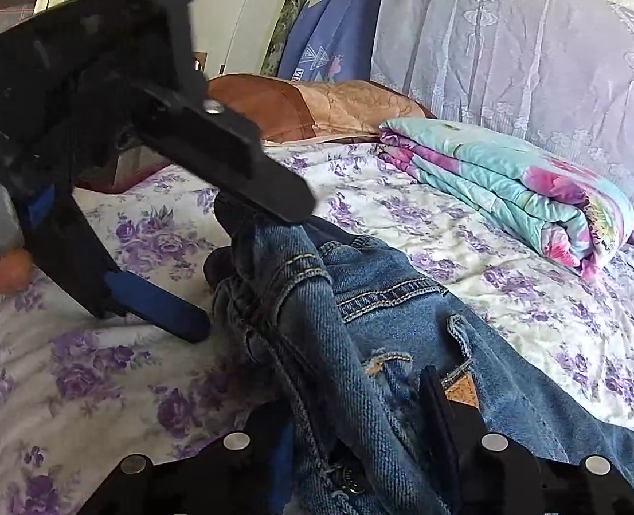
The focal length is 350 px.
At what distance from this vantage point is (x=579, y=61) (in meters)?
0.572

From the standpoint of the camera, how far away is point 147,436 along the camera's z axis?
0.115 m

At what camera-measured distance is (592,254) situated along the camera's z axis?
36.7 cm

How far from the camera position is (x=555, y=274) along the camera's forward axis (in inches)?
13.83

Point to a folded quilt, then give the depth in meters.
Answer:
[514,188], 0.446 meters

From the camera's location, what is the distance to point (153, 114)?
7.5cm

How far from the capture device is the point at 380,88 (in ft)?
2.871

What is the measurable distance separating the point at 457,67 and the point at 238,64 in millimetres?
1060

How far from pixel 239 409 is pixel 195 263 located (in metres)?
0.116

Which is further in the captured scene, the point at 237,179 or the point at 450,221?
the point at 450,221

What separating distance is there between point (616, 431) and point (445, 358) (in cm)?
13.1

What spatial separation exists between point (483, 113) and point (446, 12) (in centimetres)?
33.1

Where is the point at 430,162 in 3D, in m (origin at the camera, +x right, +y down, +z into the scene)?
(0.184, -0.161, 0.553)

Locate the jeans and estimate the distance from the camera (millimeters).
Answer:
(394, 354), 125 millimeters

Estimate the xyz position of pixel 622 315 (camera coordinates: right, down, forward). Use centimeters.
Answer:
(40.1, 6.9, 33.4)

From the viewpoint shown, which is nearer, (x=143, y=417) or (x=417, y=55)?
(x=143, y=417)

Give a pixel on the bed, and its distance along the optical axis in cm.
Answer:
(623, 309), 35.1 cm

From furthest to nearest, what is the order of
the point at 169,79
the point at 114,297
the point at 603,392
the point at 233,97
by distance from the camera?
the point at 233,97
the point at 603,392
the point at 114,297
the point at 169,79

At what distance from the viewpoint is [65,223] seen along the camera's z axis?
12.7 centimetres

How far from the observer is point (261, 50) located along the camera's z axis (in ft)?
4.869
